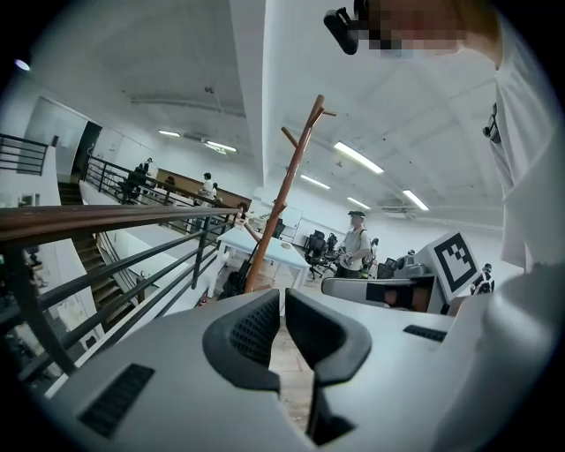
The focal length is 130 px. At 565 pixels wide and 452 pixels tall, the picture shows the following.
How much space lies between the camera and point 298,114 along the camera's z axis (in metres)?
2.635

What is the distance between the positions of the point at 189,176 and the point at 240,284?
6.577 metres

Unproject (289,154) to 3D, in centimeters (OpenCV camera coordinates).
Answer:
(23.4, -257.7, 454.9)

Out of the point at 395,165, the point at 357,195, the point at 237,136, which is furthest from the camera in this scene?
the point at 357,195

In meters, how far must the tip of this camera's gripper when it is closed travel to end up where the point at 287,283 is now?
2.658

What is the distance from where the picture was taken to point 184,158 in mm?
4898

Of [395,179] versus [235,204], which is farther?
[235,204]

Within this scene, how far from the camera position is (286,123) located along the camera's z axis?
302.8 centimetres

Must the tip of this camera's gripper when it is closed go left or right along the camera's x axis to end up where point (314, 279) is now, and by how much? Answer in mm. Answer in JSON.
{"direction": "right", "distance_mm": 825}

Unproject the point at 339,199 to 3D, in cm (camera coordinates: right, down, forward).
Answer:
(262.0, -116.5, 583.1)

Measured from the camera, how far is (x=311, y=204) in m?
5.771

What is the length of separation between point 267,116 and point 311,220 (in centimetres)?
475.2

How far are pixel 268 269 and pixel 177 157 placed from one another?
253.68 inches

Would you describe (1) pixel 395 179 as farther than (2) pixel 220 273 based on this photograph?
Yes

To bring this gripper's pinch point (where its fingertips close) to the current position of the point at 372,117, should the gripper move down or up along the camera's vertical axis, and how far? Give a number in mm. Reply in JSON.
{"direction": "up", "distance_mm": 2218}

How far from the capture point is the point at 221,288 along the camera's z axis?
1.646 m

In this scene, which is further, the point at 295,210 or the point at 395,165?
the point at 295,210

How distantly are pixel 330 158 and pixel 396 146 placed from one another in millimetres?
2055

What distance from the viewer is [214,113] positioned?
287.7cm

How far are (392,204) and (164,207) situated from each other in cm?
676.5

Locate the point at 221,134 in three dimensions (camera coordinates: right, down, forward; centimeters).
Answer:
(-230.9, -336.9, 419.1)

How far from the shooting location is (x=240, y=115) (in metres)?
2.840

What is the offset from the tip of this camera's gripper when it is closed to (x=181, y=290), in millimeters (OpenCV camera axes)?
(-966, 571, 898)

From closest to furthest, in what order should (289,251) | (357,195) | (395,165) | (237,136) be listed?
1. (289,251)
2. (395,165)
3. (237,136)
4. (357,195)

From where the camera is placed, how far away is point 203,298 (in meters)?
1.225

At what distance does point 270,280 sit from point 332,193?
4.868m

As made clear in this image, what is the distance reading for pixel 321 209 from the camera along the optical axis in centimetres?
583.4
